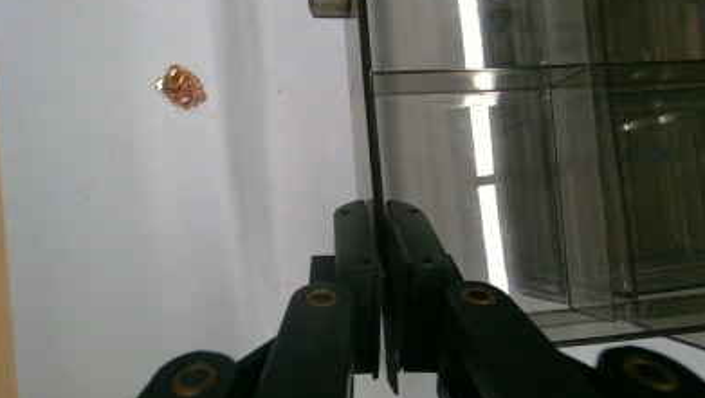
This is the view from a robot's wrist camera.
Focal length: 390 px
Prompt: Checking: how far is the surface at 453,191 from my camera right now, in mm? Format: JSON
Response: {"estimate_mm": 197}

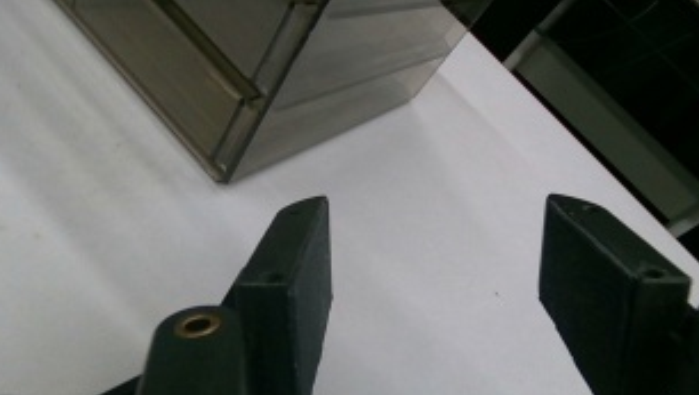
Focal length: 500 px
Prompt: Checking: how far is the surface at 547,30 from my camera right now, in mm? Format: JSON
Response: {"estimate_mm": 1581}

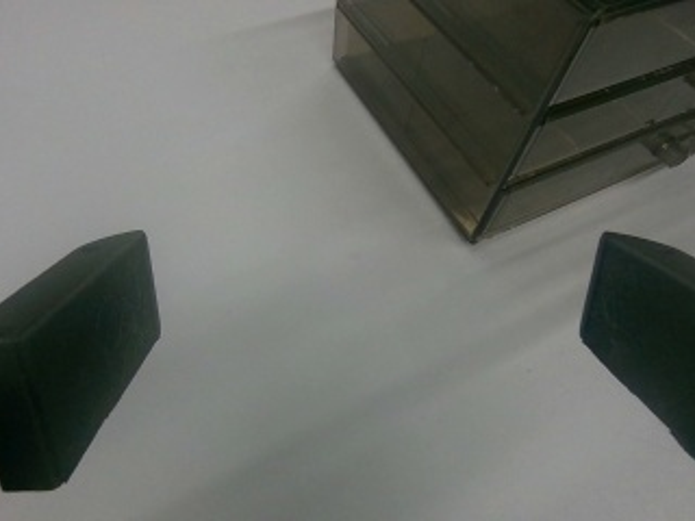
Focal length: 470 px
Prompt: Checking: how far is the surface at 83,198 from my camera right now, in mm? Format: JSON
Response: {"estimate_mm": 201}

